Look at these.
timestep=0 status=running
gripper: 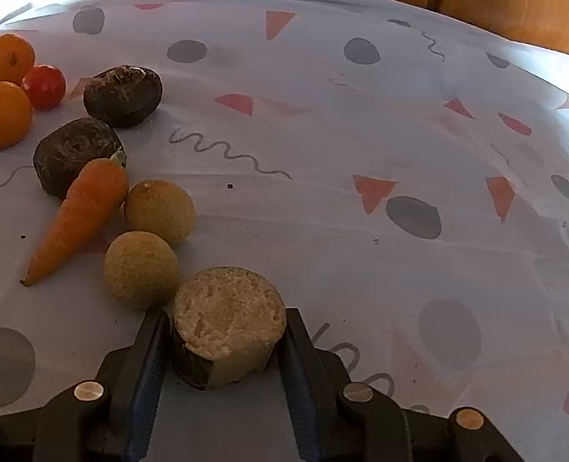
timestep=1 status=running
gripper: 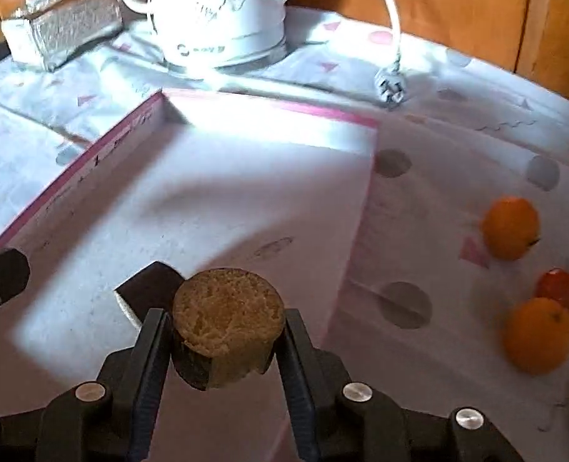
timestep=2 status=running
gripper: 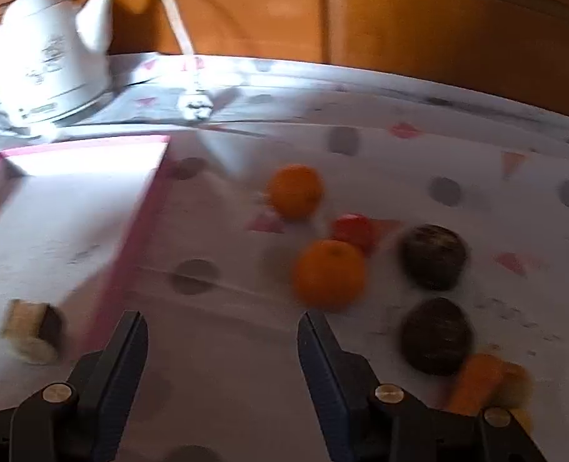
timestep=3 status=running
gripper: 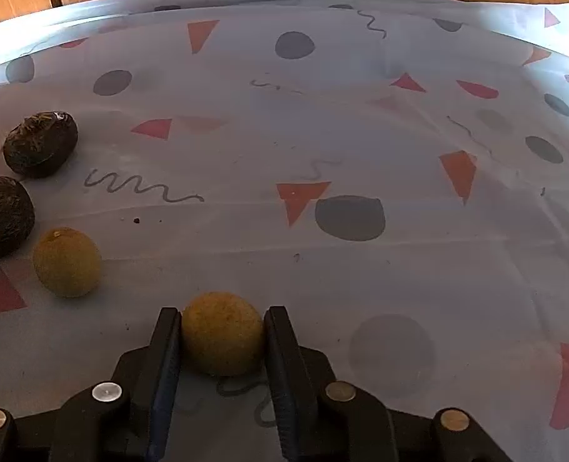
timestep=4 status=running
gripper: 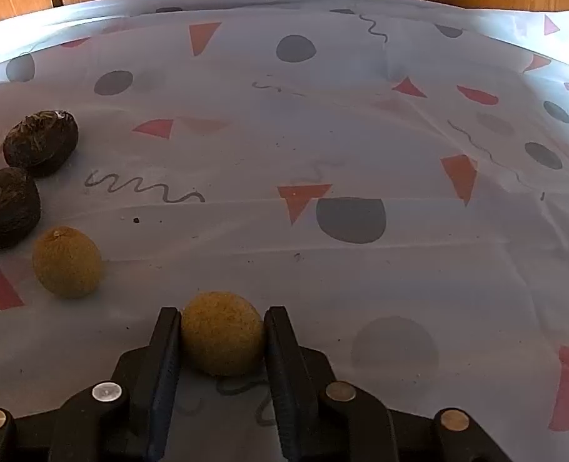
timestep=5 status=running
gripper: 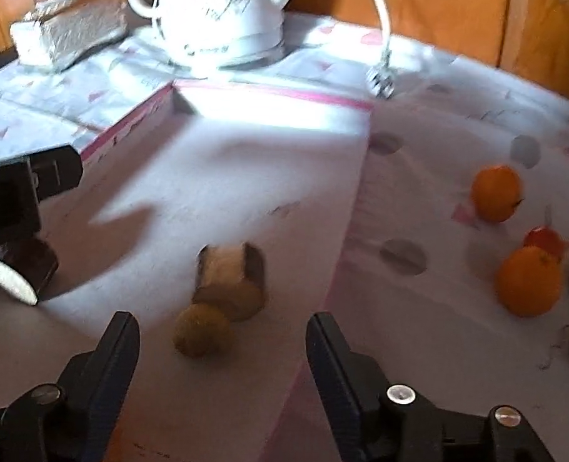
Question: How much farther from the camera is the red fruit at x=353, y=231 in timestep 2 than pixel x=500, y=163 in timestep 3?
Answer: 4.3cm

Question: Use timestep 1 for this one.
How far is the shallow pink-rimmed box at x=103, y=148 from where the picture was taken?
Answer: approx. 25.5cm

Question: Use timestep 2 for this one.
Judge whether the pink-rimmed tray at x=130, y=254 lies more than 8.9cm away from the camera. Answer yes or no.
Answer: yes

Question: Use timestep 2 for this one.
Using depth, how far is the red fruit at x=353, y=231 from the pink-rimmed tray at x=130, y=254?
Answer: approx. 13.8cm

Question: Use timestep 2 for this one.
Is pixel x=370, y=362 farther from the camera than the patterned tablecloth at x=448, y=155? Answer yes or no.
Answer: no

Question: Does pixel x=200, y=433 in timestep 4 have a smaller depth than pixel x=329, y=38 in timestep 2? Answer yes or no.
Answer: yes

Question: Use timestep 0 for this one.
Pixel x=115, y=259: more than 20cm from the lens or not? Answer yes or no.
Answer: no

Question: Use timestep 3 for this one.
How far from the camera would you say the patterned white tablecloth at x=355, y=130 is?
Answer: approx. 20.9cm

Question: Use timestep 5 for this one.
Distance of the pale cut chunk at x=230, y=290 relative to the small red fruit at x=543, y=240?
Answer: approx. 19.9cm

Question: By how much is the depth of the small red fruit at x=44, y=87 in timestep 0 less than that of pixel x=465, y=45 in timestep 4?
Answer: 8.9cm

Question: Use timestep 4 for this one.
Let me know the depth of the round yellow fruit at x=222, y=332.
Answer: approx. 10.5cm

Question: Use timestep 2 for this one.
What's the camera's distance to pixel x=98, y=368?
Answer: approx. 8.1cm

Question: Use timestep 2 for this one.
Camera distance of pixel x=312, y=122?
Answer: approx. 37.6cm

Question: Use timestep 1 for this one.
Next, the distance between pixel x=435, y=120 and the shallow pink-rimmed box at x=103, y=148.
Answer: approx. 27.5cm

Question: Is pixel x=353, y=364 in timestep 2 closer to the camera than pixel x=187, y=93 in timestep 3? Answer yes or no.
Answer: yes

